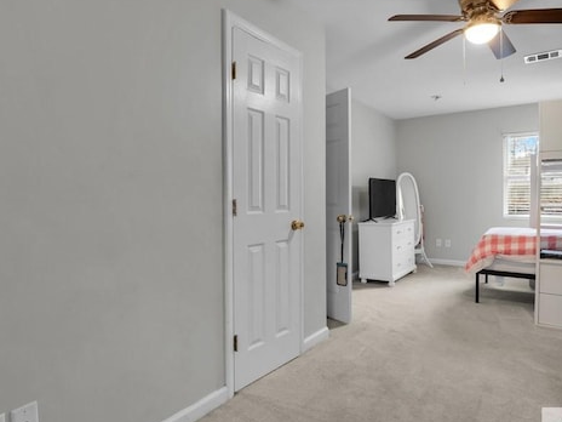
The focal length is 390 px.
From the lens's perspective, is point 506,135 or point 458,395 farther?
point 506,135

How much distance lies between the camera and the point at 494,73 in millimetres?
4177

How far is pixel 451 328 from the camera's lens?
323 cm

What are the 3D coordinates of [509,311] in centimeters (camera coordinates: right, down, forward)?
(211, 92, 368)

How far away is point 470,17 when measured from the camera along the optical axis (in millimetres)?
2452

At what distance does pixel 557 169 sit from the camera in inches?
134

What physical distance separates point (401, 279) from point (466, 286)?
0.76 metres

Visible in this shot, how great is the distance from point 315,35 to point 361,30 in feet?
1.48

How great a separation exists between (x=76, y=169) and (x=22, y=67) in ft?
1.23

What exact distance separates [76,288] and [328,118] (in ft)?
8.59

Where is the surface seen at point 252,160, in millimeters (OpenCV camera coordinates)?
(-164, -292, 2266)

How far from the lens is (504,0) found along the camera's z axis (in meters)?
2.15

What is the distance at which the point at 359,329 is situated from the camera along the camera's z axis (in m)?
3.22

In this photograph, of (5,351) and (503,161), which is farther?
(503,161)

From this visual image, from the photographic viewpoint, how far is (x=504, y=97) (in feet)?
17.1

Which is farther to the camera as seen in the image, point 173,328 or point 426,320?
point 426,320

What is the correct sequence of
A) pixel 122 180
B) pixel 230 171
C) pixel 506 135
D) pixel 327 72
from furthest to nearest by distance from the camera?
pixel 506 135
pixel 327 72
pixel 230 171
pixel 122 180

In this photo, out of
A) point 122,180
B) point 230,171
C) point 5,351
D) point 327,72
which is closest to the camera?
point 5,351

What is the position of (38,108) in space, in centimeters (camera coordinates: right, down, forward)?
(-83, -35, 133)

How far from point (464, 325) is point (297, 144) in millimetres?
2083

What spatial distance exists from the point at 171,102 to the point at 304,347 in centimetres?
185

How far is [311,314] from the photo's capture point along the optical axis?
2877 millimetres

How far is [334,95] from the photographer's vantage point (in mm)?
3486
